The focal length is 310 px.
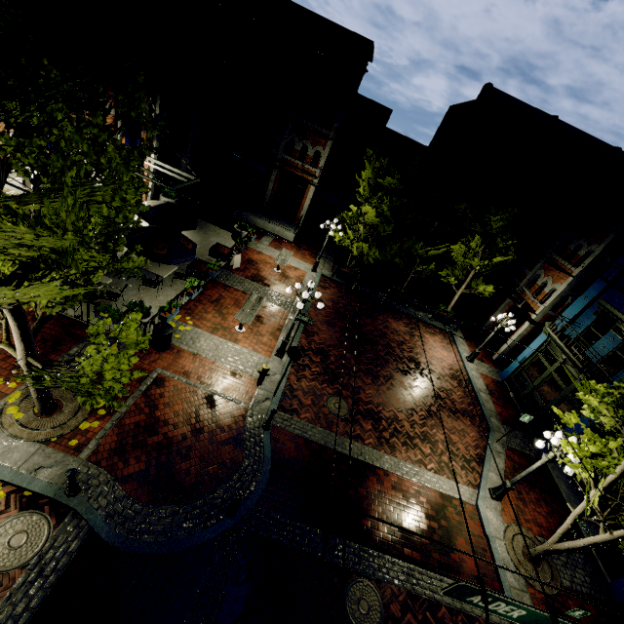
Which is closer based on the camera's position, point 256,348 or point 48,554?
point 48,554

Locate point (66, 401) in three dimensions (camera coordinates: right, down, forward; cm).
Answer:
(-656, 239, 835)

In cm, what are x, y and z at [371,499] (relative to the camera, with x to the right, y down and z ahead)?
(183, 574, 955)

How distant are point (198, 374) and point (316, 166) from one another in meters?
16.5

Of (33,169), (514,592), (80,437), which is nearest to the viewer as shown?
(33,169)

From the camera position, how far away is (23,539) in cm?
616

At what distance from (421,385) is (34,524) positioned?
14094mm

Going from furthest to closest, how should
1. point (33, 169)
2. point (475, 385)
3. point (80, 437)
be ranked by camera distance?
point (475, 385), point (80, 437), point (33, 169)

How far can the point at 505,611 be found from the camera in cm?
389

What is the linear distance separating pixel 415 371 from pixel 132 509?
42.4ft

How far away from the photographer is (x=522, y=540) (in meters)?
10.2

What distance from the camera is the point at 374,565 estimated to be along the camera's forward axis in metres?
8.13

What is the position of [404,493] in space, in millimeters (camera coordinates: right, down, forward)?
(2988, 5896, 10117)

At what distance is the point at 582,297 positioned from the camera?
15453mm

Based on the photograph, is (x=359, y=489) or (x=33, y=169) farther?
(x=359, y=489)

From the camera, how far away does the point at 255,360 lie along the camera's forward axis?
1216cm

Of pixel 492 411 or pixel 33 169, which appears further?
pixel 492 411

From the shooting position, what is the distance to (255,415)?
401 inches

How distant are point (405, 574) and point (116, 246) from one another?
10.4 m

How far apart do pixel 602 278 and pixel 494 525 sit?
11.2 meters

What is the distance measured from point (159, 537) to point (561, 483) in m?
15.3

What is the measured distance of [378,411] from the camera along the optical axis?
41.5 feet

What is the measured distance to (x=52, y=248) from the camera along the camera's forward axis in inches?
160
